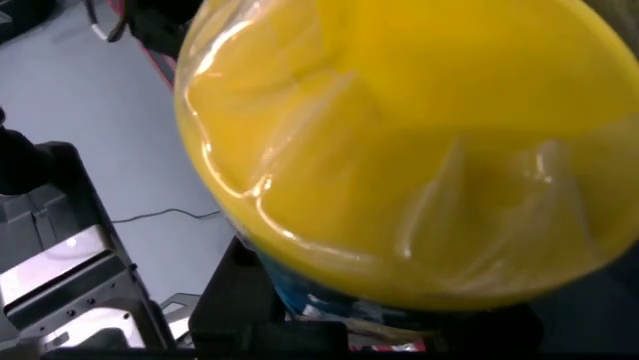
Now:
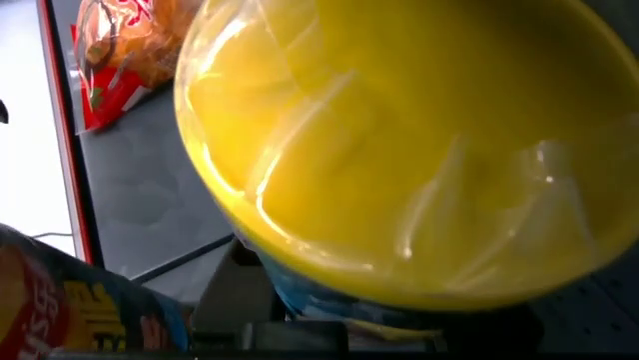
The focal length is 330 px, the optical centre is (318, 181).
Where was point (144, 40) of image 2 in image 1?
out of view
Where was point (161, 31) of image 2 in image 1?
out of view
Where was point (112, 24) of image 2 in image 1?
out of view
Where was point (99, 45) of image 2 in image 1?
out of view
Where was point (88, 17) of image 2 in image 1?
out of view
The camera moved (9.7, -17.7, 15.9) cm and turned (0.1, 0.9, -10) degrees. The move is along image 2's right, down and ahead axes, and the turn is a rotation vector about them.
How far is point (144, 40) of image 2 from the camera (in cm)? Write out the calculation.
In image 1: out of view, so can't triangulate
Depth by eye: about 29.1 cm
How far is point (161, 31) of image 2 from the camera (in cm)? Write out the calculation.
In image 1: out of view, so can't triangulate
Depth by eye: about 28.7 cm
